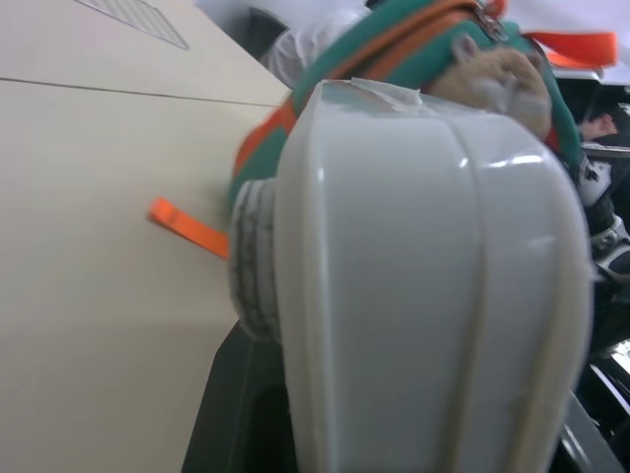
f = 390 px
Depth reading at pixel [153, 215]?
Looks like 239mm.
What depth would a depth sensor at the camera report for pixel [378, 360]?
Approximately 51mm.
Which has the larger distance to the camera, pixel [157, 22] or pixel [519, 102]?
My answer is pixel [157, 22].
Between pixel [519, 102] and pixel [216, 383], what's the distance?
They're about 180mm apart.
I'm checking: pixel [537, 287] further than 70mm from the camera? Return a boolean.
false
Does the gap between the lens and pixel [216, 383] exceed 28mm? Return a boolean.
true
